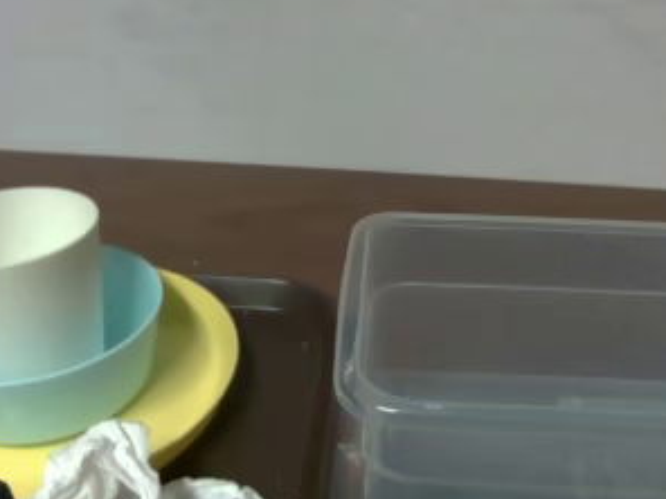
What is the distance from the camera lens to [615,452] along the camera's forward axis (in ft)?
0.716

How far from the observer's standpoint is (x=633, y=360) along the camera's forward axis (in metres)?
0.353

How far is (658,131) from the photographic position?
0.573 metres

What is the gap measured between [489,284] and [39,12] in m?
0.443

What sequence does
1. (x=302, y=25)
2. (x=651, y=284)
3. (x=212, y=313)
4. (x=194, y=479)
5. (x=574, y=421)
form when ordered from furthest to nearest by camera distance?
(x=302, y=25) > (x=212, y=313) > (x=651, y=284) > (x=194, y=479) > (x=574, y=421)

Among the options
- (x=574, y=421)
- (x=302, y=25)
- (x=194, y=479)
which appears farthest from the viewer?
(x=302, y=25)

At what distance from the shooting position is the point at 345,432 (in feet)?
1.068

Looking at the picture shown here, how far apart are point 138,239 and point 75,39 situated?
0.197m

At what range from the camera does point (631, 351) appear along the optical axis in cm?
35.0

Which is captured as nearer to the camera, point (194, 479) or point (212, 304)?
point (194, 479)

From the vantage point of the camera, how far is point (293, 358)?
38.3cm

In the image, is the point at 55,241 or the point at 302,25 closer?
the point at 55,241

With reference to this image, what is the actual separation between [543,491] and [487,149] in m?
0.404

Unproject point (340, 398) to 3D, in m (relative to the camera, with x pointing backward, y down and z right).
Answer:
(-0.229, 0.047, 0.003)

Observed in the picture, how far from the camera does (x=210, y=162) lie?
0.626 m

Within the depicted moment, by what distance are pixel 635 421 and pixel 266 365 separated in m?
0.207

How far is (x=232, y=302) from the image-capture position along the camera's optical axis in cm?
42.6

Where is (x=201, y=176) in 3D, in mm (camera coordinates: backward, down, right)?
(-602, -59, -106)

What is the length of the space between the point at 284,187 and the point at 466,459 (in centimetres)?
38.4

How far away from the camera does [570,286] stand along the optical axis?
0.330 metres

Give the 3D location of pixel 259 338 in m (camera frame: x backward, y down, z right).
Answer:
(-0.399, 0.049, -0.039)

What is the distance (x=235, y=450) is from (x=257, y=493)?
0.028 m
